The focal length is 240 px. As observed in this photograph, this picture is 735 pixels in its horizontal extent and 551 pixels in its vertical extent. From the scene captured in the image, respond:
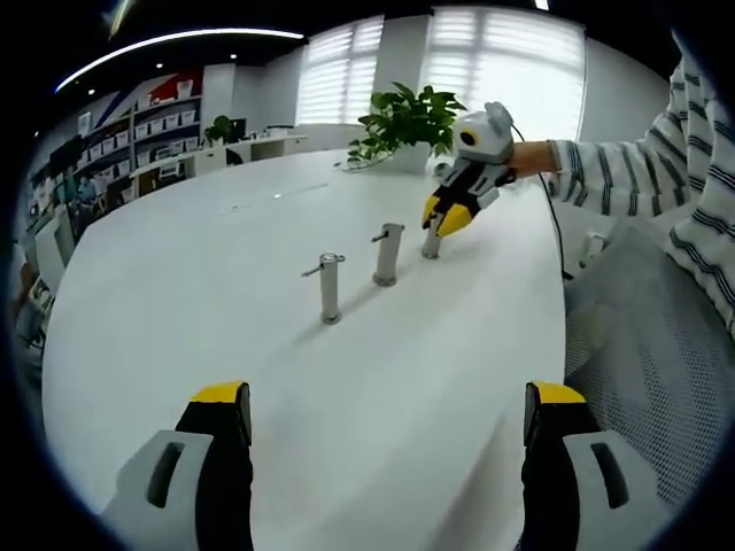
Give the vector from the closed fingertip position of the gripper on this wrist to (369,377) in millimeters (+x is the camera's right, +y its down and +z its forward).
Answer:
(-14, 13, 55)

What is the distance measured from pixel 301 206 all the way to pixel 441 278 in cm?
30.8

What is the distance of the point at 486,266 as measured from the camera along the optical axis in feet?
1.068

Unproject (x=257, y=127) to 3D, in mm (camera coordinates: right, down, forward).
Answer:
(-2677, -3252, 3923)

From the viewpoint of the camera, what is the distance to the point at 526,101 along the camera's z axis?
1.536 metres

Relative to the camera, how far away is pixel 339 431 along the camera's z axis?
13.2cm

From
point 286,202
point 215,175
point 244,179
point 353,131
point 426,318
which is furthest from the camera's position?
point 353,131

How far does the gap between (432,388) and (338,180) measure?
604 millimetres

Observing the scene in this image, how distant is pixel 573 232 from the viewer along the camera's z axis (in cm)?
177.6

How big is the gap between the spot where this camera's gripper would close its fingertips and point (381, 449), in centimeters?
4.8

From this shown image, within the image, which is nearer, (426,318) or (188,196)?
(426,318)

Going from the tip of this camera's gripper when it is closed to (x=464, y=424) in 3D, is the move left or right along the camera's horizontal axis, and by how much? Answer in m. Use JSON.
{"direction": "right", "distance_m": 0.054}

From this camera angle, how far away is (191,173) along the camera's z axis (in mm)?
2042

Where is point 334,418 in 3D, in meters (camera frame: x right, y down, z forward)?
(-0.032, 0.091, 0.139)

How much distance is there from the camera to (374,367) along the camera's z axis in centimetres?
17.7

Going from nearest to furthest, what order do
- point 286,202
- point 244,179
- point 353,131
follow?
point 286,202 → point 244,179 → point 353,131

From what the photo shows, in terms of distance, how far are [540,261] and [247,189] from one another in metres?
0.677

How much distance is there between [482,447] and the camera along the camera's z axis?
0.417 feet

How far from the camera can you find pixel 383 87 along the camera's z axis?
225.9cm

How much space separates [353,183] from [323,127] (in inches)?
128.76

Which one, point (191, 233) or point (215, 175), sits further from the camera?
point (215, 175)

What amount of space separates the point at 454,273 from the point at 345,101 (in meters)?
3.531

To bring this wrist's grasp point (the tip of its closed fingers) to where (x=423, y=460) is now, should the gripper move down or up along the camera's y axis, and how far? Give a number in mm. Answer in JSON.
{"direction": "down", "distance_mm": 54}

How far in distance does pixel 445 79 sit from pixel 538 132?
1107mm

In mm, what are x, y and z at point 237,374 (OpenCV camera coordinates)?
(-111, 71, 150)

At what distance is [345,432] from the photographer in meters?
0.132
